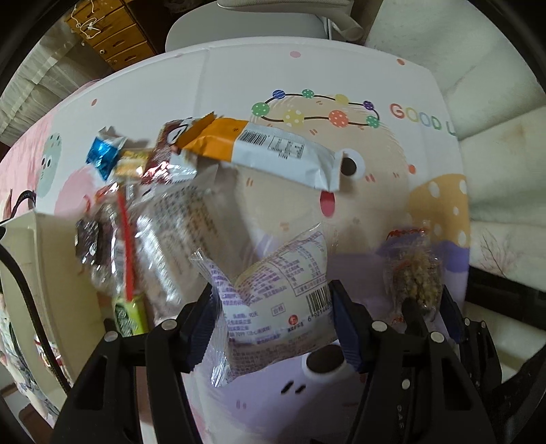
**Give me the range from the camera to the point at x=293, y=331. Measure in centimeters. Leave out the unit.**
9

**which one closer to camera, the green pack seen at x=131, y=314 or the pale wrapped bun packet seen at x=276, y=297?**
pale wrapped bun packet

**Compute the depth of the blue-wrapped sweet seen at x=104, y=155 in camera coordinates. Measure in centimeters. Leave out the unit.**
15

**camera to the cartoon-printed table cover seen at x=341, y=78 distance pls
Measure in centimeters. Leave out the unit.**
18

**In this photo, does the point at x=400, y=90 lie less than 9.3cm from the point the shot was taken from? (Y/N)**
N

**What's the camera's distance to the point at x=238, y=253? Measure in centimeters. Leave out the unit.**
17

